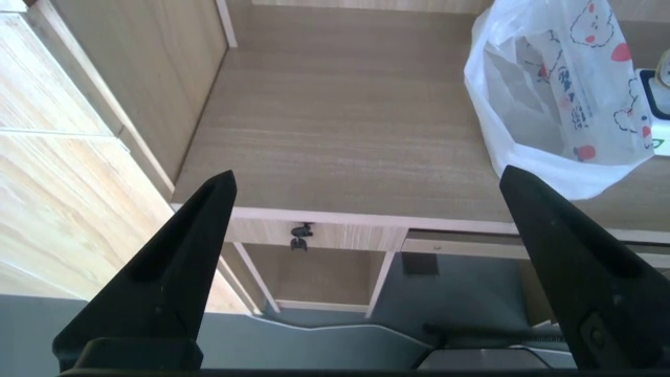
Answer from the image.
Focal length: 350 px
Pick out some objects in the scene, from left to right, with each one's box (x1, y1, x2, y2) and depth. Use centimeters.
1. light wooden cabinet: [0, 0, 670, 316], 49.7 cm
2. white plastic bag: [465, 0, 653, 200], 52.1 cm

